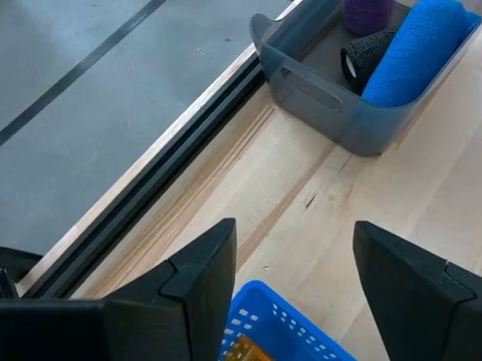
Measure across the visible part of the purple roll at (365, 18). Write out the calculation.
True size ≈ 4.5 cm
Opposite edges: (343, 18), (391, 18)
Size in the image = 391 − 343 = 48 px
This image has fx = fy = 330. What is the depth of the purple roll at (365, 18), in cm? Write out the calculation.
Depth = focal length × true size / size in the image = 330 × 4.5 / 48 = 30.9 cm
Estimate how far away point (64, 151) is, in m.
1.389
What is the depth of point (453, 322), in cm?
6.0
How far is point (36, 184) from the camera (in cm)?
134.1
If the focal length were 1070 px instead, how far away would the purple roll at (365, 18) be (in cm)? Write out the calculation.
Depth = focal length × true size / size in the image = 1070 × 4.5 / 48 = 100.3 cm
